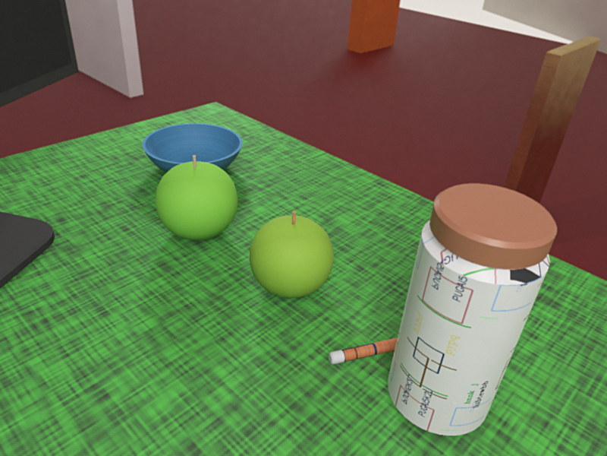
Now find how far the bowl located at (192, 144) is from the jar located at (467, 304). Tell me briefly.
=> Roughly 41.6 cm.
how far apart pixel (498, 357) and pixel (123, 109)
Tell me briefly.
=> Best guess: 248.5 cm.
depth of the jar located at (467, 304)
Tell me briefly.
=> Depth: 23.3 cm.
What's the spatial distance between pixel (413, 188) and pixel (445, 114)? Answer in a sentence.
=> I'd say 89.2 cm.
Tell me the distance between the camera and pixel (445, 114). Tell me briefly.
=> Roughly 265.8 cm from the viewpoint.
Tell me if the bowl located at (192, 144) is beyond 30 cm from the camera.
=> yes
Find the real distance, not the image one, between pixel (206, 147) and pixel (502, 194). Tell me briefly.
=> Just about 39.1 cm.
